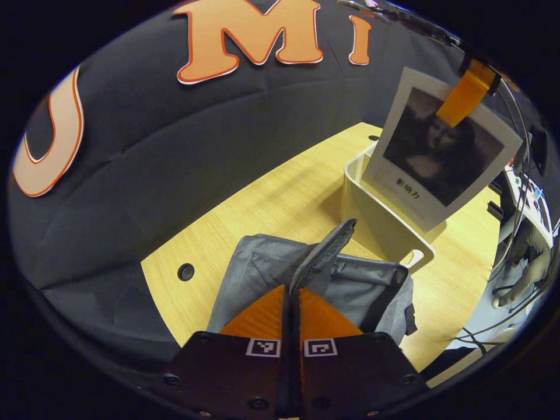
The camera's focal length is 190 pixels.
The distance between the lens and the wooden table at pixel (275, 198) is 0.547 m.
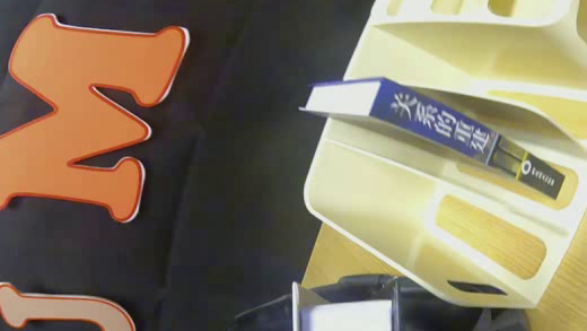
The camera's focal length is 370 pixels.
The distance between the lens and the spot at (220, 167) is 0.686 m.
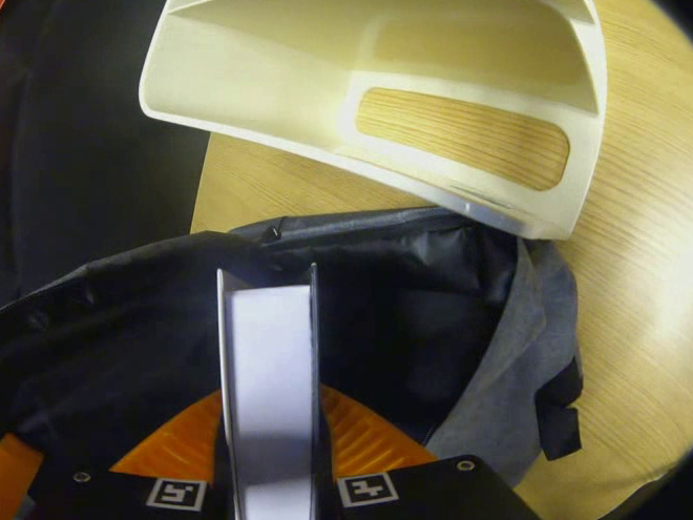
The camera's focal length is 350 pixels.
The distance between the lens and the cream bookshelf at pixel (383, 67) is 0.247 m.
